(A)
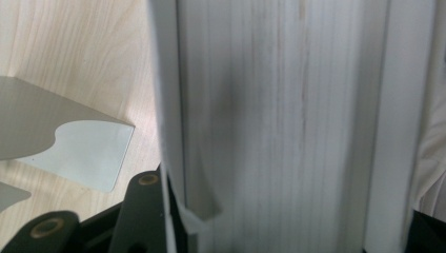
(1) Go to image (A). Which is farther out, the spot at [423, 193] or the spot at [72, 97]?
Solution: The spot at [423, 193].
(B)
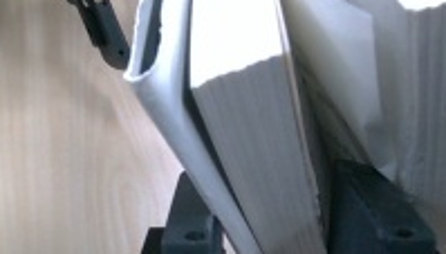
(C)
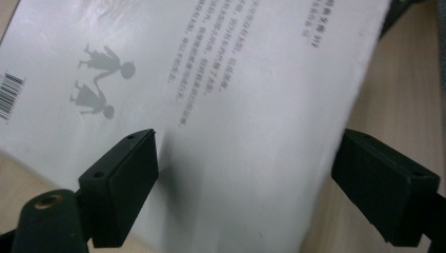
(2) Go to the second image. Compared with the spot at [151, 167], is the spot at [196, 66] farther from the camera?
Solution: Nope.
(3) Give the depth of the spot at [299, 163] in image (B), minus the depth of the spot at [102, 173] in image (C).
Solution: 2.1 cm.
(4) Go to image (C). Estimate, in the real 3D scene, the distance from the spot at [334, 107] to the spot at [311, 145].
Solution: 1.8 cm.
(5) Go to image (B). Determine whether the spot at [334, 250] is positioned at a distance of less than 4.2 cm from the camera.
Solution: Nope.
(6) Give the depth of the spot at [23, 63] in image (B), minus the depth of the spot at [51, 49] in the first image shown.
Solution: 9.1 cm.
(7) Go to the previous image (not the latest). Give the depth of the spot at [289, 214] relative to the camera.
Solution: 8.9 cm.
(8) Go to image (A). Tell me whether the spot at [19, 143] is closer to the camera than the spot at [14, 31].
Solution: Yep.
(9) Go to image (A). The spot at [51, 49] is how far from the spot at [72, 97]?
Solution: 5.3 cm.
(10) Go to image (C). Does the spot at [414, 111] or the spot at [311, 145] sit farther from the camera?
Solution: The spot at [414, 111].
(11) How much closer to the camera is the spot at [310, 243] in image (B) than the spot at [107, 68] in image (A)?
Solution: 14.5 cm.
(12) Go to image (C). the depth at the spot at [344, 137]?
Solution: 8.1 cm.
